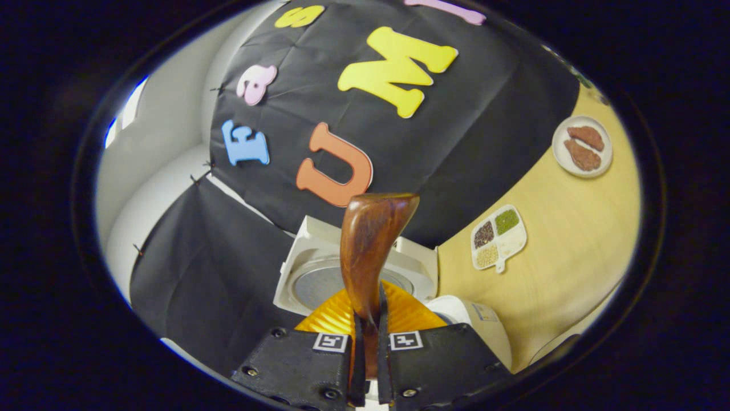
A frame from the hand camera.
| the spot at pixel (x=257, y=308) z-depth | 26.5 in |
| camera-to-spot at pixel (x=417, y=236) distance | 24.2 in |
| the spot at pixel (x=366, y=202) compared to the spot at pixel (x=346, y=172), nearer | the spot at pixel (x=366, y=202) |
